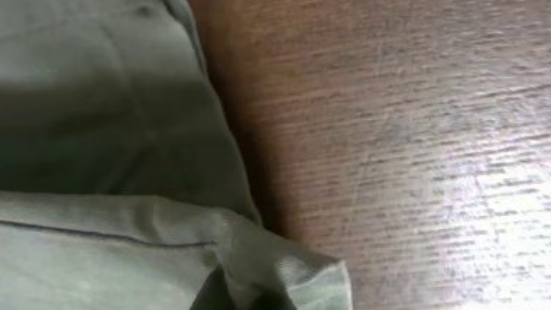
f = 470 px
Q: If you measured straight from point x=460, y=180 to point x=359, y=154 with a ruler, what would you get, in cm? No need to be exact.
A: 3 centimeters.
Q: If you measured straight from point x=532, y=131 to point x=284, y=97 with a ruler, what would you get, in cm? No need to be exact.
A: 6 centimeters.
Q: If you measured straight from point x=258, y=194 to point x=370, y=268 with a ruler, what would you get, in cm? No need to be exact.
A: 4 centimeters.
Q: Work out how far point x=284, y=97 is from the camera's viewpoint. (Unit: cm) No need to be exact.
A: 12 centimeters.
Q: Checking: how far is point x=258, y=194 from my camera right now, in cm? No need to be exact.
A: 13 centimeters.
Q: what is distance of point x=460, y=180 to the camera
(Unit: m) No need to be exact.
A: 0.13 meters.
